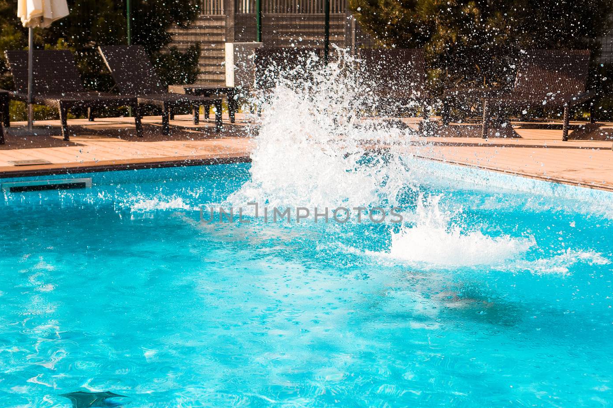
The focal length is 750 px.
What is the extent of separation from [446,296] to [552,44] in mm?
8451

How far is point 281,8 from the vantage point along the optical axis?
1888cm

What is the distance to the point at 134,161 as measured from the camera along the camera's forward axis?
715 cm

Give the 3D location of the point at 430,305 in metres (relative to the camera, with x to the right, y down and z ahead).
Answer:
(0.69, 0.57, 4.21)

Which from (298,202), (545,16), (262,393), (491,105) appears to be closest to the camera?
(262,393)

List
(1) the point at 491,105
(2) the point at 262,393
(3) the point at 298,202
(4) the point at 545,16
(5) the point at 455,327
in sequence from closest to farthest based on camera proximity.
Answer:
1. (2) the point at 262,393
2. (5) the point at 455,327
3. (3) the point at 298,202
4. (1) the point at 491,105
5. (4) the point at 545,16

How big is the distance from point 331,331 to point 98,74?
1074cm

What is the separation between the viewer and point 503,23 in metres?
11.0

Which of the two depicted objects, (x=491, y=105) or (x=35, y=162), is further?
(x=491, y=105)

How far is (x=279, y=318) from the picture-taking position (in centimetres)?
399

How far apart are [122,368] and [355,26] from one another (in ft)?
40.6

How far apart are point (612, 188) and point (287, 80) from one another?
5.94 m

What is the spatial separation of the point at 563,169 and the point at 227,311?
428cm

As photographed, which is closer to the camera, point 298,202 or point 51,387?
point 51,387

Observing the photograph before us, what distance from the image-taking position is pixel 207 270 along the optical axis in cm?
485

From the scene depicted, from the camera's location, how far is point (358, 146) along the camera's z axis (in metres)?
8.95

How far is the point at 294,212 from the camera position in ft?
20.9

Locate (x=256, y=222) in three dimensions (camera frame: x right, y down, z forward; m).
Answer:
(-0.40, 0.15, 6.10)

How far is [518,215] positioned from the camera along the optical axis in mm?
6219

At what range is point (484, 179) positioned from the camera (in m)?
7.23

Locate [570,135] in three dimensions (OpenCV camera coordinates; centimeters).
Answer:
(356, -93, 1018)

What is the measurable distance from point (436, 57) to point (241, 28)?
20.7ft

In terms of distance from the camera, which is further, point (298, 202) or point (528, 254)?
point (298, 202)
